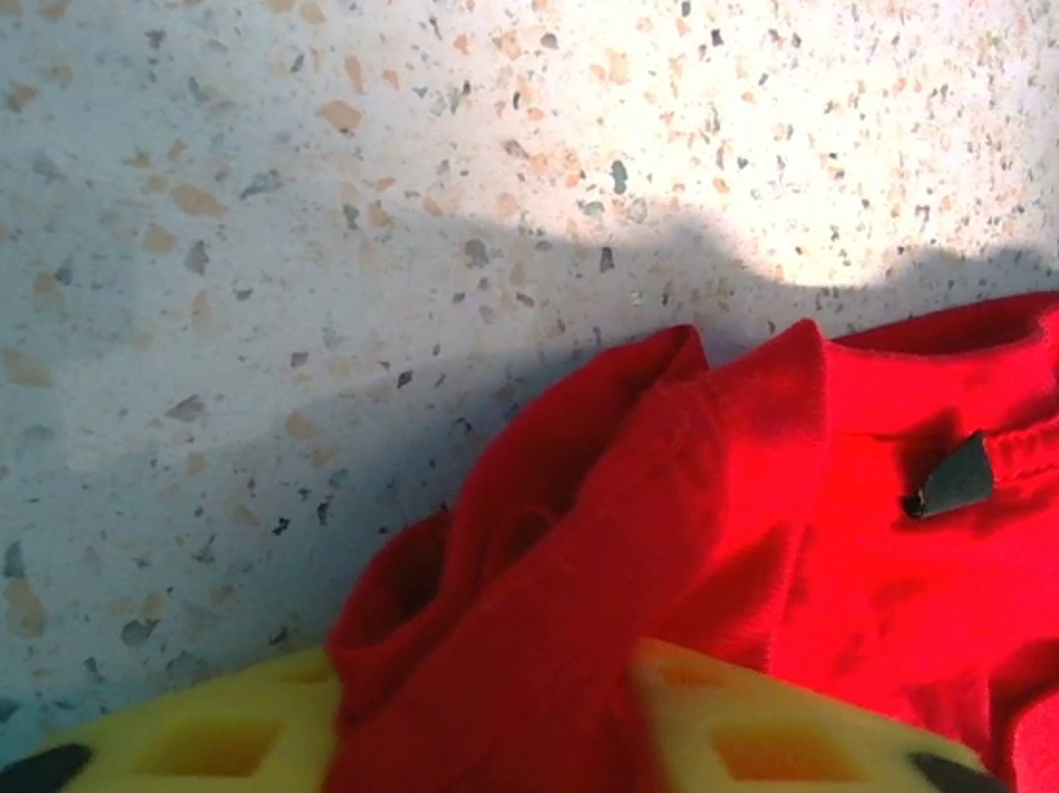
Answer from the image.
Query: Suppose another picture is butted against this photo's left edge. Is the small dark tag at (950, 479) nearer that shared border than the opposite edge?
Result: No
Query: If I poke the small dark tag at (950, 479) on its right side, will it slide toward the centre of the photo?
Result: Yes
